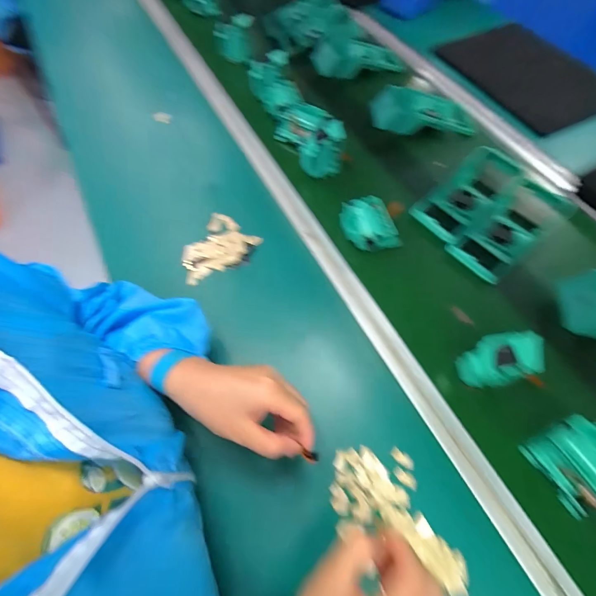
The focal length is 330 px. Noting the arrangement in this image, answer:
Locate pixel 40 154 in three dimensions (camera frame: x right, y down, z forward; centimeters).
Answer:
(-140.3, -78.0, 180.0)

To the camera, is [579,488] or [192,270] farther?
[192,270]

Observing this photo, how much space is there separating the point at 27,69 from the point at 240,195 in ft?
5.665

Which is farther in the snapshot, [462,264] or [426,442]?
[462,264]

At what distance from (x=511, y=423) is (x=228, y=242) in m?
0.467

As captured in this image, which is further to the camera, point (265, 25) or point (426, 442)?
point (265, 25)

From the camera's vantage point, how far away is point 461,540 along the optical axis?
0.364m

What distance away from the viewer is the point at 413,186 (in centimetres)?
62.4

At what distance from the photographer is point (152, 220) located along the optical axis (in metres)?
1.120

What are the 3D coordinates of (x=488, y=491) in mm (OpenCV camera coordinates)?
(215, 219, 373)

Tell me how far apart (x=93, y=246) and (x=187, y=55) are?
1561mm

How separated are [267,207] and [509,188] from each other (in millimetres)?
657

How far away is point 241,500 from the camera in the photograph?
15.50 inches

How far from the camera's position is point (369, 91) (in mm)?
703

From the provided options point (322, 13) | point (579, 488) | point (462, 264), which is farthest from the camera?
point (322, 13)

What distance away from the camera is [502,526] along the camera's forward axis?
35.9 cm

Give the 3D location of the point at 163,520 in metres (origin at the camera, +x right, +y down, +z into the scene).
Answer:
(-0.102, 0.169, 0.250)

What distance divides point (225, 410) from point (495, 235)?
1.561 feet

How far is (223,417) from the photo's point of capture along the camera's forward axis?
0.986 ft

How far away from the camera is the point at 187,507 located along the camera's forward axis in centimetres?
28.6

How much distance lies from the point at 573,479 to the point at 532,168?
20.39 inches

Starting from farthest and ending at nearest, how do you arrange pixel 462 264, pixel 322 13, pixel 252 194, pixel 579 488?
1. pixel 252 194
2. pixel 322 13
3. pixel 462 264
4. pixel 579 488

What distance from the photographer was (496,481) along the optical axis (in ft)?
1.235
